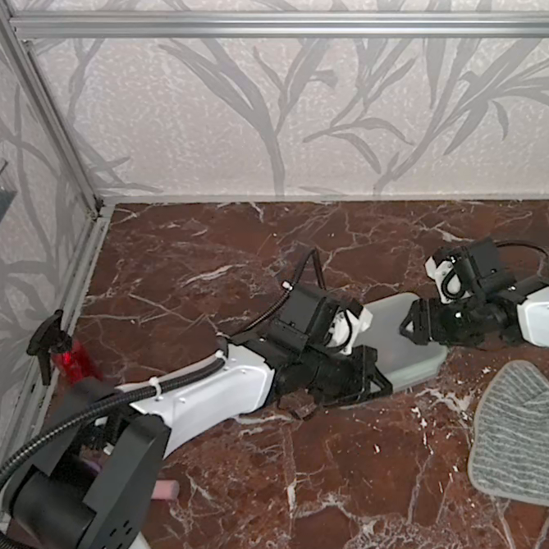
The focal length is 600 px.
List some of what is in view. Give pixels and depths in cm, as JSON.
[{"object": "red spray bottle", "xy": [52, 345], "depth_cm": 85.7}]
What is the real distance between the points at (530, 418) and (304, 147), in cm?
63.9
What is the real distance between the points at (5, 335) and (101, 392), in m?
0.610
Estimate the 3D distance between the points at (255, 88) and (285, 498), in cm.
68.0
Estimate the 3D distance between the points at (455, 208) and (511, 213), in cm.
11.3
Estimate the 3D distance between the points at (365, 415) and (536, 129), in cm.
62.5
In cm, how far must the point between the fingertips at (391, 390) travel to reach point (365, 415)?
10.1
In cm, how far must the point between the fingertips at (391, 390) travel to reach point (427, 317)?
11.5
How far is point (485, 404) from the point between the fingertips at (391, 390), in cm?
17.7
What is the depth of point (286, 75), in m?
1.054
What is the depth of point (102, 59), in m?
1.021
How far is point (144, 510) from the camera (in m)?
0.489
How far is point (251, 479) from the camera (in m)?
0.874
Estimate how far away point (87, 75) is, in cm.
104.8
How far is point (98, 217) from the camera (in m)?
1.238
